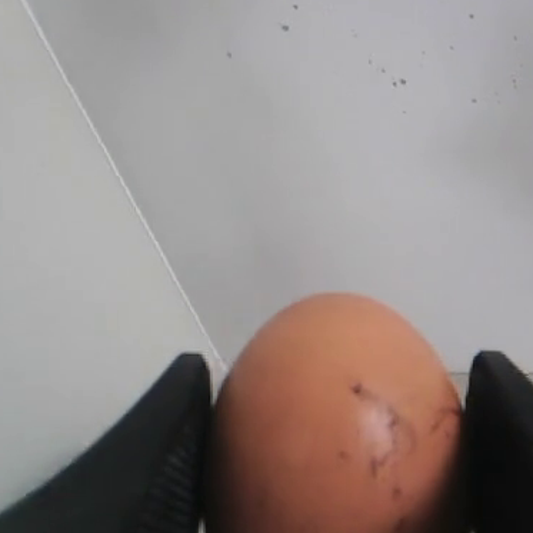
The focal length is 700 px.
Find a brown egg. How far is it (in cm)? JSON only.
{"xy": [335, 462], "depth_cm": 9.4}
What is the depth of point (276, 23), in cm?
68.1
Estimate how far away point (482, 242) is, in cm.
67.6
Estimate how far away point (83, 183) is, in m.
0.920
